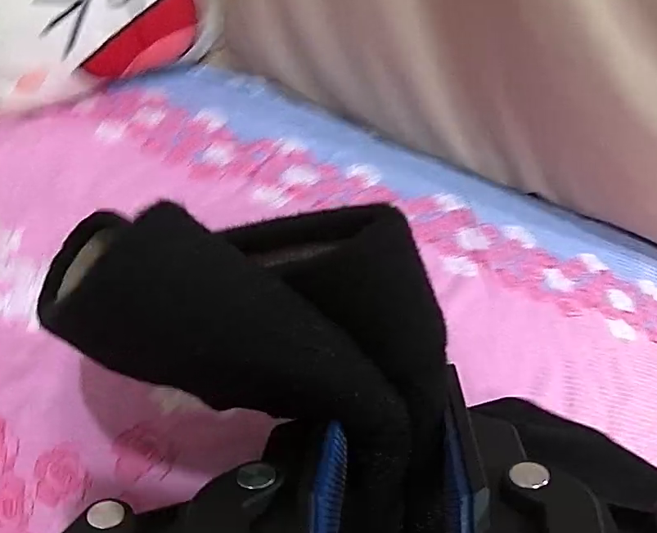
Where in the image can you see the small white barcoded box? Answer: can't see any small white barcoded box
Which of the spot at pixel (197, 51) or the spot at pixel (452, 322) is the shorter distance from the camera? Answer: the spot at pixel (452, 322)
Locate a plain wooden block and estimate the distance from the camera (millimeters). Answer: not in this picture
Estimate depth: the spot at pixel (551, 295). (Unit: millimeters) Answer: 486 millimeters
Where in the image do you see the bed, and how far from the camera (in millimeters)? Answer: (600, 339), 448 millimeters
